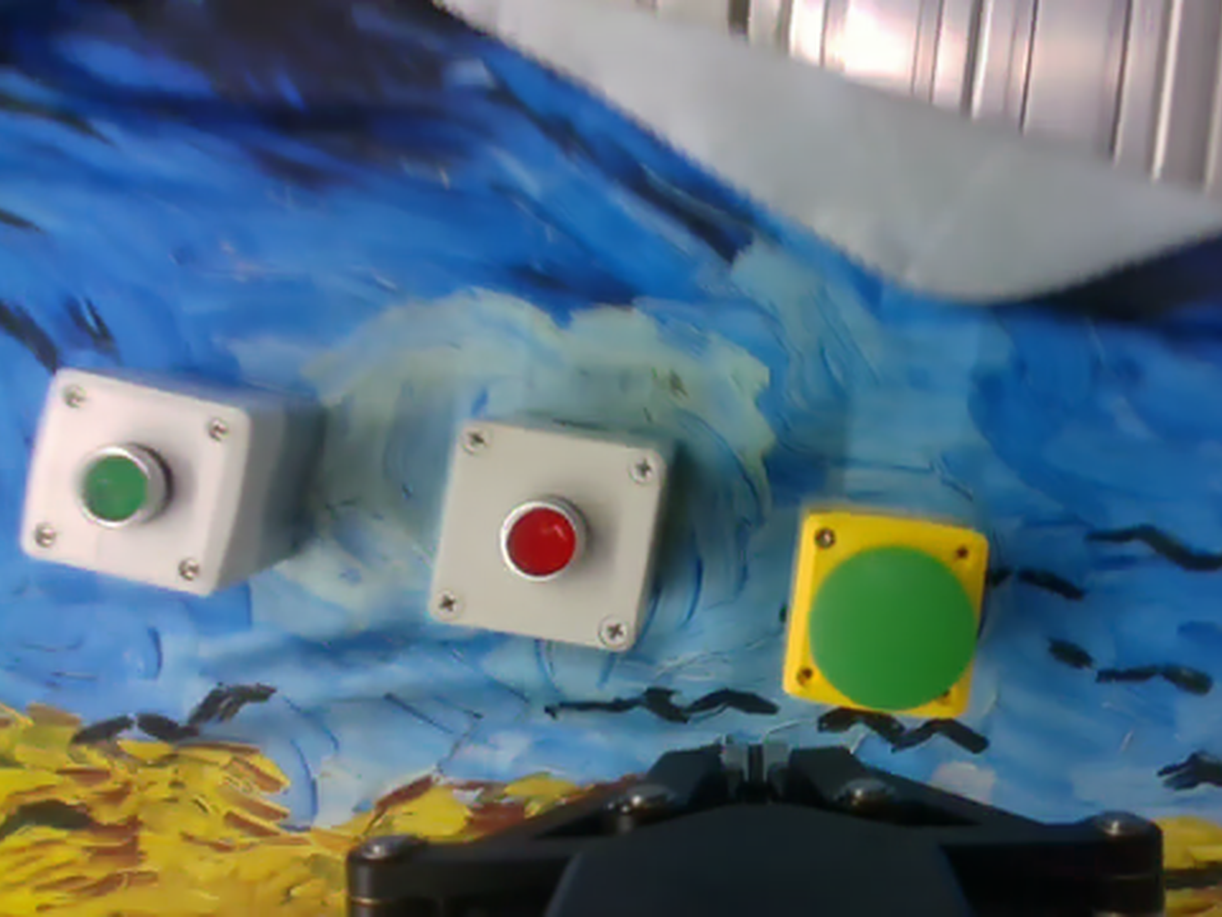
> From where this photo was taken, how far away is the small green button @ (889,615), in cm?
40.2
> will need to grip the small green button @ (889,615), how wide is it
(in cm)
5.8
